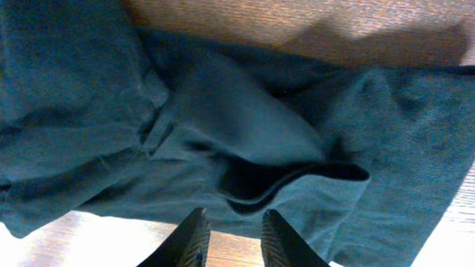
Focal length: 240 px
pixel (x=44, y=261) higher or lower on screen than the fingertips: lower
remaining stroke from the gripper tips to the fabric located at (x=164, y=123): 2.6 inches
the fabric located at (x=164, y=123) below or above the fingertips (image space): above
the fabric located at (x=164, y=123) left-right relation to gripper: left
